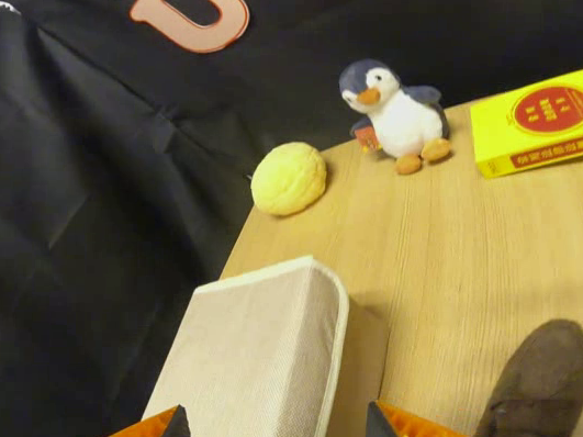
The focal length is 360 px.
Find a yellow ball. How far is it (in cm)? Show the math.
Pixel: (289, 178)
Endpoints: (251, 179), (327, 179)
Apparent size = 327 - 251 = 76 px
Real size: about 15.7 cm
Distance = focal length * real size / apparent size = 360 * 15.7 / 76 = 74.4 cm
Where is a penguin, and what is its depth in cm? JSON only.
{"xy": [397, 116], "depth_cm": 52.9}
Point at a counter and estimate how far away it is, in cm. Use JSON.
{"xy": [546, 239], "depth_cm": 32.9}
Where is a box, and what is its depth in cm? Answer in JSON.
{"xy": [260, 382], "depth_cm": 28.1}
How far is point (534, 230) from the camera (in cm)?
34.9
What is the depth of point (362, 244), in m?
0.542
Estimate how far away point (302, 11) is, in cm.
63.1
